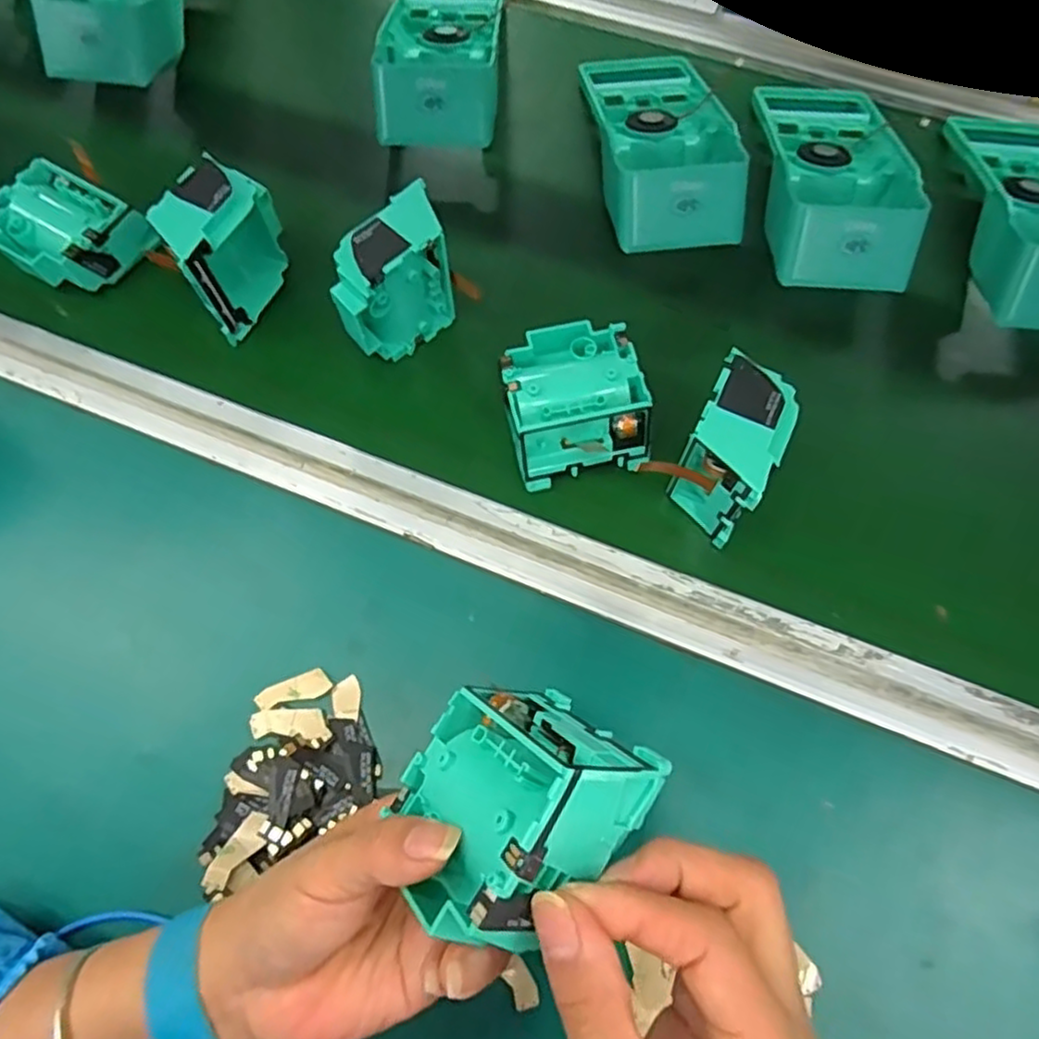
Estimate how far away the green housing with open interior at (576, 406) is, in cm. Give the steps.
Edges: (542, 328), (575, 476)
Actual size ≈ 8.6 cm
Size in pixels = √((575 − 542)² + (476 − 328)²) = 152 px
Focal length ≈ 680 px
Distance = focal length × actual size / size in pixels = 680 × 8.6 / 152 = 38.5 cm
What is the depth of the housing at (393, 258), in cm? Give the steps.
Edges: (396, 193), (396, 361)
Actual size ≈ 9.9 cm
Size in pixels = 361 − 193 = 168 px
Distance = focal length × actual size / size in pixels = 680 × 9.9 / 168 = 40.1 cm
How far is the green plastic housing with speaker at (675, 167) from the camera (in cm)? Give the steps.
Edges: (663, 56), (663, 251)
Actual size ≈ 13.1 cm
Size in pixels = 251 − 56 = 195 px
Distance = focal length × actual size / size in pixels = 680 × 13.1 / 195 = 45.7 cm
